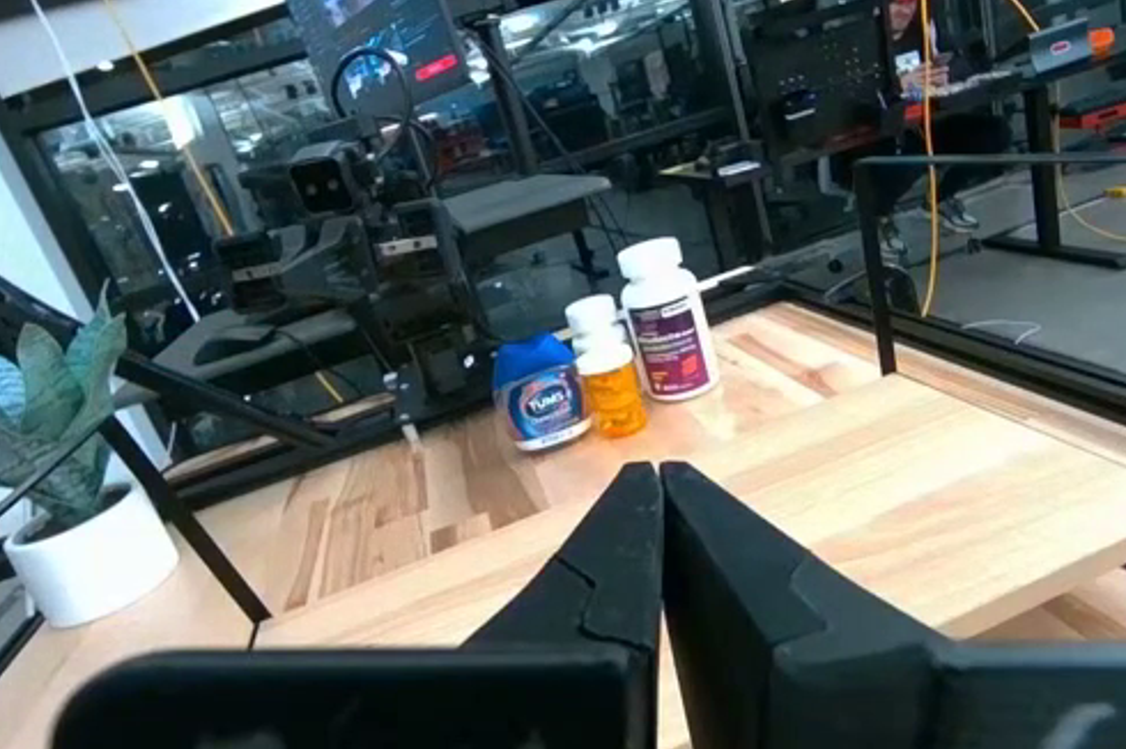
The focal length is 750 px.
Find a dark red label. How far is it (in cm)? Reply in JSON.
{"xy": [665, 329], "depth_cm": 60.3}
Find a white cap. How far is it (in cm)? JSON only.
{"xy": [656, 256], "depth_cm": 60.4}
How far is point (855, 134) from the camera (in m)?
2.34
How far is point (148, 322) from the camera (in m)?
3.39
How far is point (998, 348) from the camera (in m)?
0.53
